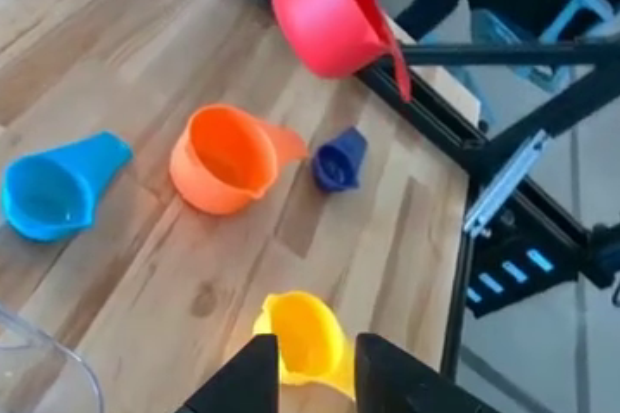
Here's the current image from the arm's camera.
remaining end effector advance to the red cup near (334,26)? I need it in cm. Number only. 27.3
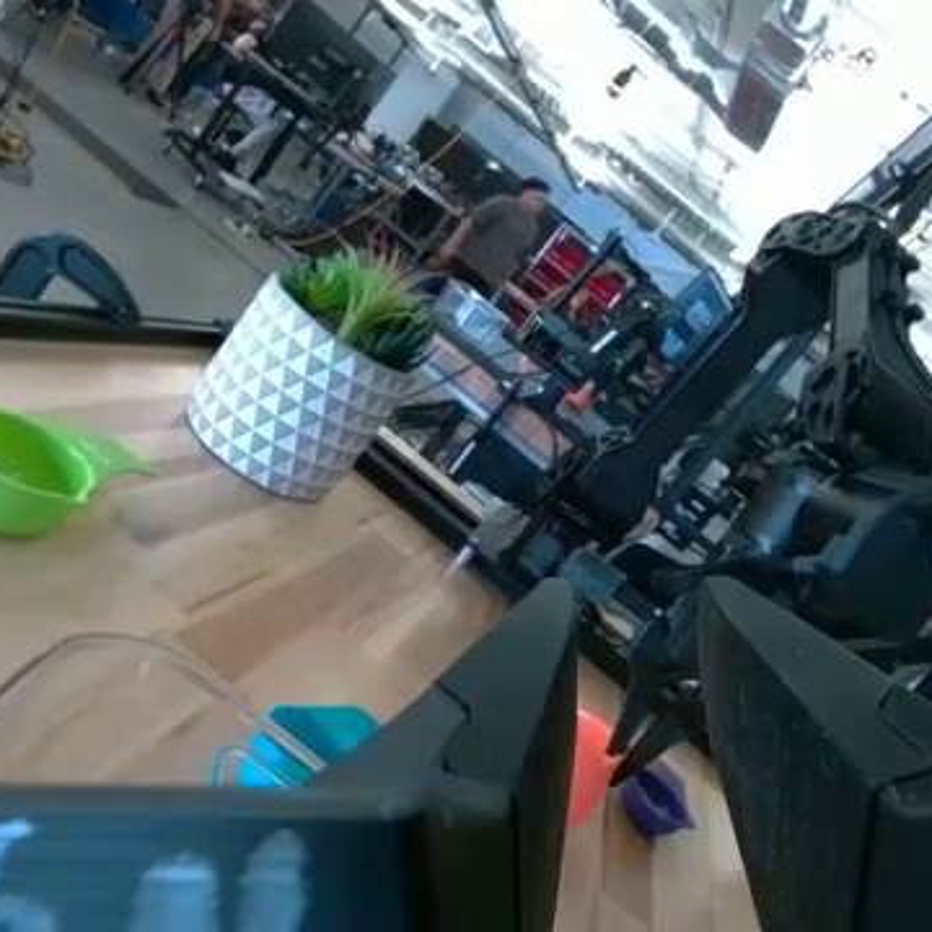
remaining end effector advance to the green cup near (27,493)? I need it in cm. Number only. 25.2
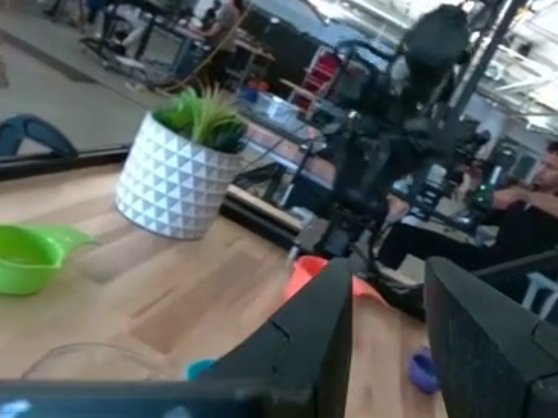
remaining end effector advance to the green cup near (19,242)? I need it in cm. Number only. 28.4
